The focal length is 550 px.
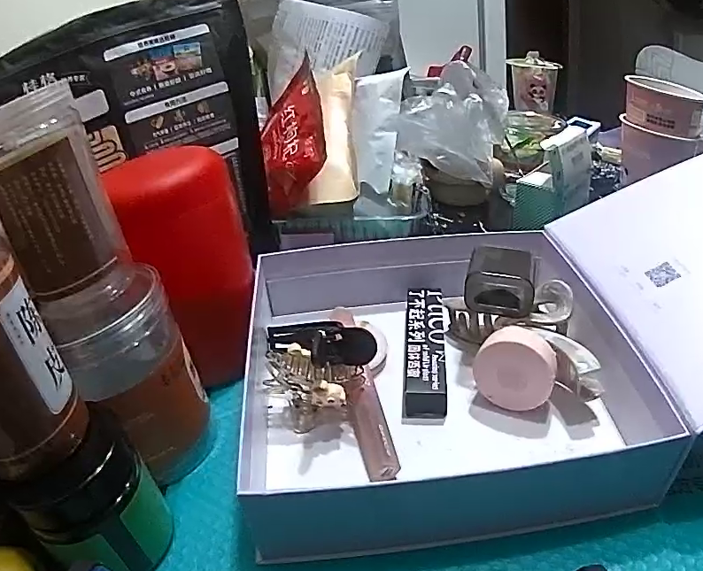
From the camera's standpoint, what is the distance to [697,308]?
0.272 meters

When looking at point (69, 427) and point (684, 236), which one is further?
point (684, 236)

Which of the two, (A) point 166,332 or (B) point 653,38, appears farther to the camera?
(B) point 653,38

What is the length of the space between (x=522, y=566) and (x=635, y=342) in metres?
0.143

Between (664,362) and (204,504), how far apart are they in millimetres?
269

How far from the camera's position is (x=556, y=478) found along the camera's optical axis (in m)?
0.224

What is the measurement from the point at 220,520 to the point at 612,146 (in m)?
0.714

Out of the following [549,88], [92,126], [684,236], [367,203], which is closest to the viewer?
[684,236]

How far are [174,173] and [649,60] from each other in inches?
35.50

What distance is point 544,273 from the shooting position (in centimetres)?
41.1

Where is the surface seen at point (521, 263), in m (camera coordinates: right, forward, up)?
(0.108, 0.338, 0.017)

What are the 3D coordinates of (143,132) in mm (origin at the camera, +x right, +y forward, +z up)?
(-154, 385, 123)

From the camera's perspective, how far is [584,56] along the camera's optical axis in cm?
316.7

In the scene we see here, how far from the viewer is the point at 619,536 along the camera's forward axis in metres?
0.237

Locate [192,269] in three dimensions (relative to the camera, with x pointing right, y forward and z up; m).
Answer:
(-0.097, 0.324, 0.012)

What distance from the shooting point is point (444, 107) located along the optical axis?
0.446m

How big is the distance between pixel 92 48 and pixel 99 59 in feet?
0.038

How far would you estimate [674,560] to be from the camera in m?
0.218

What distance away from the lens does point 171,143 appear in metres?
0.401

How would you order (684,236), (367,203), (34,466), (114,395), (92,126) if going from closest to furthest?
(34,466)
(114,395)
(684,236)
(92,126)
(367,203)

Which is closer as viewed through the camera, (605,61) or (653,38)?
(653,38)

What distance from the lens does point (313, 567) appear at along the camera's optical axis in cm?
24.0

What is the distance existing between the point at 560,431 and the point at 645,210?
0.181m
